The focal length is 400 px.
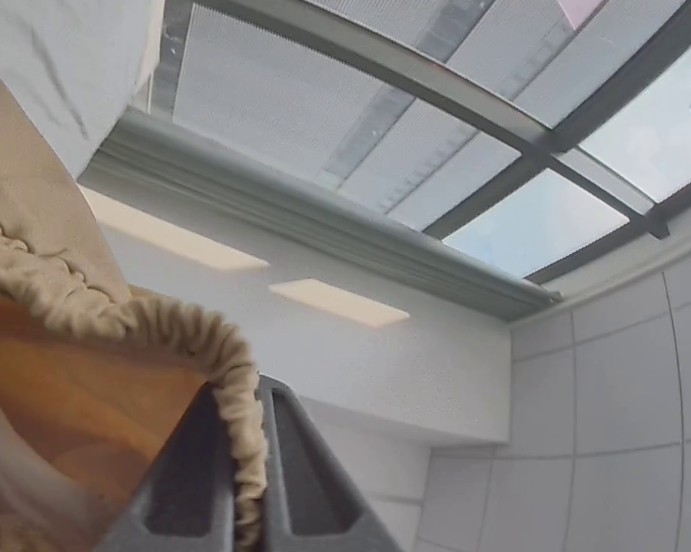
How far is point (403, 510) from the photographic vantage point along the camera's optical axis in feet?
8.734

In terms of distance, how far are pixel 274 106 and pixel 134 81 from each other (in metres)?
0.584

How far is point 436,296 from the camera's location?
2.555 m

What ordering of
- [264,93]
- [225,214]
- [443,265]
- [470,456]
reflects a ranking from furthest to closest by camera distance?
[470,456] → [443,265] → [225,214] → [264,93]

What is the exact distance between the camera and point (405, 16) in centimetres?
119.7

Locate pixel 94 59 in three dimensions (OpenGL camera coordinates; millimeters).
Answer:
(-597, 514, -739)

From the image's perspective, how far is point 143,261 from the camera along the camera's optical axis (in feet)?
5.901

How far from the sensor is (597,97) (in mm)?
1395

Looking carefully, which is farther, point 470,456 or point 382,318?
point 470,456

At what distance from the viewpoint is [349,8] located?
3.874 feet

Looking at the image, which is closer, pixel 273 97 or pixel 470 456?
pixel 273 97

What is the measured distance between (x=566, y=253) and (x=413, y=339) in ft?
3.446

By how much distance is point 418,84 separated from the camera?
1.291 metres

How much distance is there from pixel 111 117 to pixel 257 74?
0.586 meters

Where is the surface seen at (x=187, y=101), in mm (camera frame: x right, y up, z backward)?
(-652, 728, -1480)

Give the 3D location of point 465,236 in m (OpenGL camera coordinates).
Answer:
(0.679, 0.206, -2.292)

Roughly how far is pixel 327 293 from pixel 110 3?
1.769 metres

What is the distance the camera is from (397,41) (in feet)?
4.236

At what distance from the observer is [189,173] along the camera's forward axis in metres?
1.721

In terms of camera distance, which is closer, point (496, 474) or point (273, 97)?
point (273, 97)

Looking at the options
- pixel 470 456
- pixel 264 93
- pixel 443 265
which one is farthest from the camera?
pixel 470 456

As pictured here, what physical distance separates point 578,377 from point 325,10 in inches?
89.58

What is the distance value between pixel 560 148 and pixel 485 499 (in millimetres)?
2064
